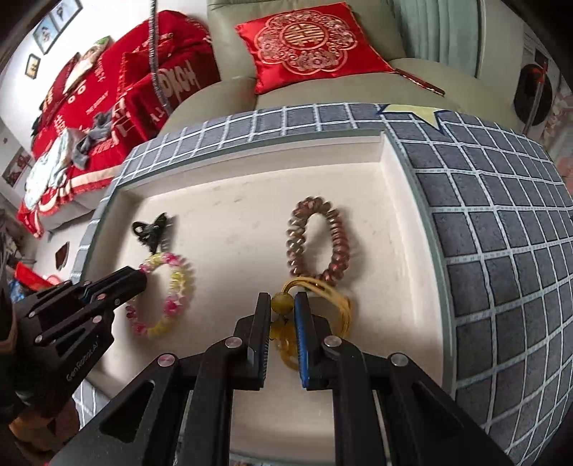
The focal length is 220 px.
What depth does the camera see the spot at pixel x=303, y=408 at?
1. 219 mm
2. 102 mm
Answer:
2
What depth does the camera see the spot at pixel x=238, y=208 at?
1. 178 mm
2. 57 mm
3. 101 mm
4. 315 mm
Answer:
1
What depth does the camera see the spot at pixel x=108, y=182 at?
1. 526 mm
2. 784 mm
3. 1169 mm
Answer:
2
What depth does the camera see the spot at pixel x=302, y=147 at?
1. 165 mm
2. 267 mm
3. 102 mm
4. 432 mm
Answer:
1
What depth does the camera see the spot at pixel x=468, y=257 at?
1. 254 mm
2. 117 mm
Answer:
2
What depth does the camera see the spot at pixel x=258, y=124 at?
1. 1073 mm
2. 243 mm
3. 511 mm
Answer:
2
